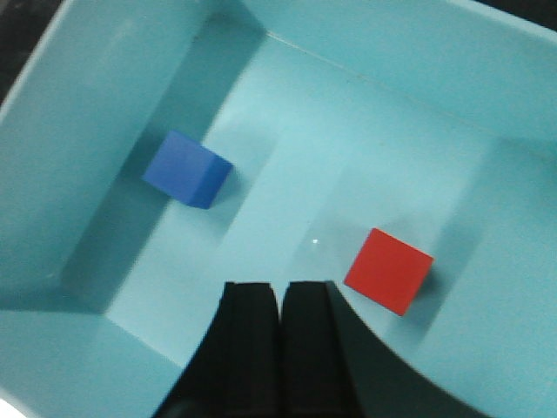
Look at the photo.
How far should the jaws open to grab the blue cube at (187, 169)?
The blue cube at (187, 169): about 0.048 m.
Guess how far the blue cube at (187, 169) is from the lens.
Roughly 0.272 m.
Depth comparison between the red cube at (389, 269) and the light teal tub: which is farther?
I'd go with the light teal tub.
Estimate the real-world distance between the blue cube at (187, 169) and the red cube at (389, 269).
I'd say 0.136 m.
